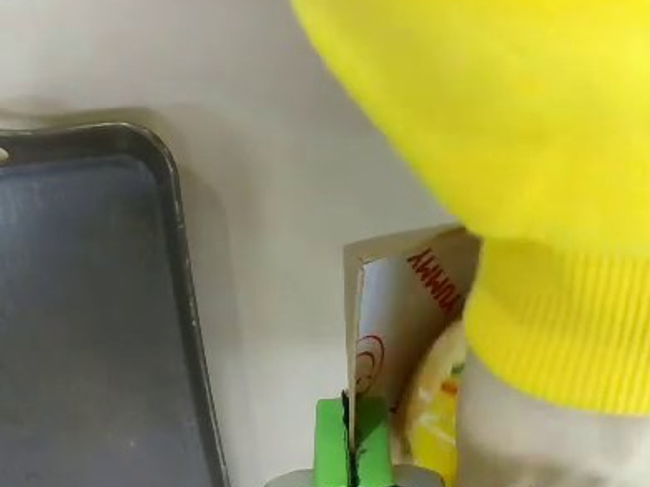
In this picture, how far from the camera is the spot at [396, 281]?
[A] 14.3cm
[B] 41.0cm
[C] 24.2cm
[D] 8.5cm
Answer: A
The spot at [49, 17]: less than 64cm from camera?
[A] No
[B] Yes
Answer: B
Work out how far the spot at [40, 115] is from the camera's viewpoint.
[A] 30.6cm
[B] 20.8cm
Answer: A
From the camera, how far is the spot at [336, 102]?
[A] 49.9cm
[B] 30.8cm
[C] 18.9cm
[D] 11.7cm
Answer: B
